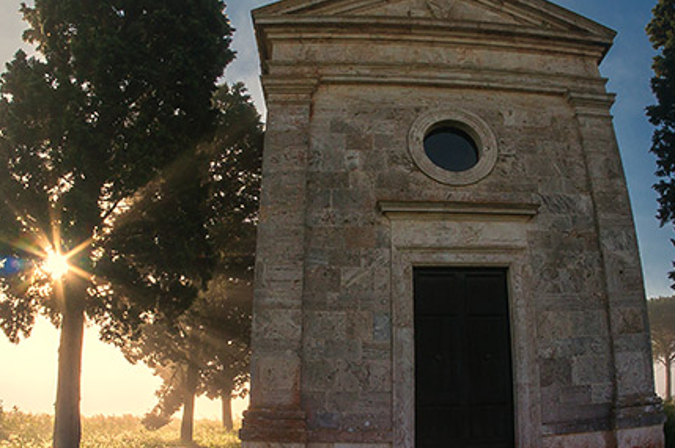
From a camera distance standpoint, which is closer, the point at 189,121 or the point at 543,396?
the point at 543,396

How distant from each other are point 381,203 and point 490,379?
10.7 feet

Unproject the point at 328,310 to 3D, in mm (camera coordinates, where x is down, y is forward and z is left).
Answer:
(1350, 8949, 145)

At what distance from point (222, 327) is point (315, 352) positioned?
7.01m

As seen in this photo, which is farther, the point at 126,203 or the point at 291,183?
the point at 126,203

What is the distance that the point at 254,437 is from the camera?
322 inches

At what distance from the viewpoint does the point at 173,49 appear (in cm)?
1125

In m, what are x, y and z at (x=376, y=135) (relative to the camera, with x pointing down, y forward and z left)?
(-1.47, 9.94, -0.67)

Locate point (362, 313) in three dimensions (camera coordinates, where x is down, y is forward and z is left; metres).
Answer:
(1.40, 8.94, -0.39)

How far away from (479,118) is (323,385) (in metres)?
5.27

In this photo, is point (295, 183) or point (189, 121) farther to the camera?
point (189, 121)

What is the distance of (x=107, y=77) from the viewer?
1088 cm

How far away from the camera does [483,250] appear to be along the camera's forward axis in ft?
30.9

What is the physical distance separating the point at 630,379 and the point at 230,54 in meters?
9.70

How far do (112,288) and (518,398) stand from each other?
7.56 meters

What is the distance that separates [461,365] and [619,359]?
2.52 m

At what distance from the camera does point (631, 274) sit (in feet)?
31.4

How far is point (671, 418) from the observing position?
10.6 metres

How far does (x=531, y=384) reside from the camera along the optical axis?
886cm

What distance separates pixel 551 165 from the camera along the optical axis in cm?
1011

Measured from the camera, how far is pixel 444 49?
10.6 m
